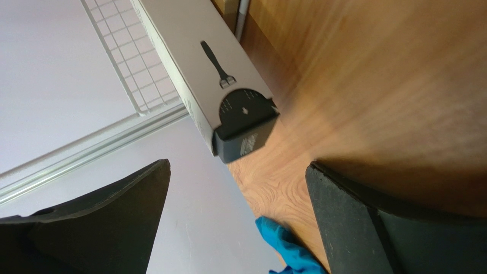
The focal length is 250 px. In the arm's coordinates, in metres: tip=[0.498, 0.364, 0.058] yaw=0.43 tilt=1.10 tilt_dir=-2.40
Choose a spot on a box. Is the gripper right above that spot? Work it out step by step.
Box: at (225, 95)
Spot straight below the gripper: (293, 135)
Error right in the image ≈ -0.019 m
Error up in the image ≈ 0.048 m
Image right, in the arm's axes = (cos(yaw), sin(yaw)) = (cos(0.43), sin(0.43)) = (0.909, 0.417)
Image up, in the arm's axes = (-sin(yaw), cos(yaw)) = (-0.417, 0.909)
Move = error right × image right + error up × image up = -0.019 × (0.909, 0.417) + 0.048 × (-0.417, 0.909) = (-0.037, 0.036) m
New position = tip + move = (0.498, 0.364) + (-0.037, 0.036) = (0.461, 0.400) m
Length of the move = √((-0.037)² + 0.036²) = 0.052 m
Lined up (within 0.02 m)? 0.052 ≥ 0.02, so no
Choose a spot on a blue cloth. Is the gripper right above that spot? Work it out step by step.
Blue cloth: at (279, 236)
Spot straight below the gripper: (293, 135)
Error right in the image ≈ 0.054 m, ignoring height (the point only appears left of the landing spot because of the viewpoint)
Error up in the image ≈ -0.173 m
Image right, in the arm's axes = (cos(yaw), sin(yaw)) = (cos(0.43), sin(0.43)) = (0.909, 0.417)
Image up, in the arm's axes = (-sin(yaw), cos(yaw)) = (-0.417, 0.909)
Move = error right × image right + error up × image up = 0.054 × (0.909, 0.417) + (-0.173) × (-0.417, 0.909) = (0.121, -0.135) m
New position = tip + move = (0.498, 0.364) + (0.121, -0.135) = (0.619, 0.229) m
Length of the move = √(0.121² + (-0.135)²) = 0.181 m
Lined up (within 0.02 m)? 0.181 ≥ 0.02, so no
